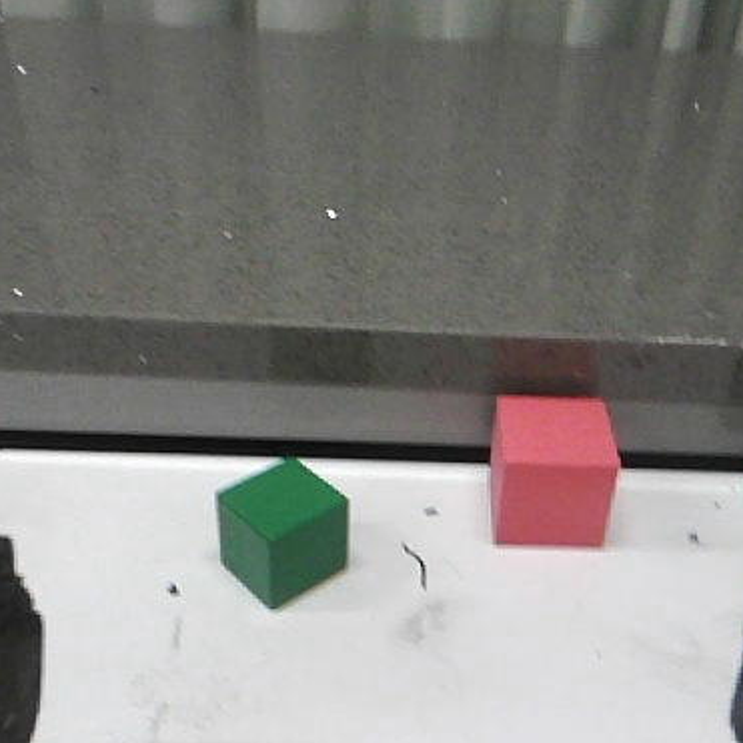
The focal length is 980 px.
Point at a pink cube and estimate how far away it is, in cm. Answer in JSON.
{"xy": [555, 455], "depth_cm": 49.9}
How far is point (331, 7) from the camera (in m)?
1.060
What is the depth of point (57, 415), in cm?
57.4
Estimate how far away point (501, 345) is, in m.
0.536
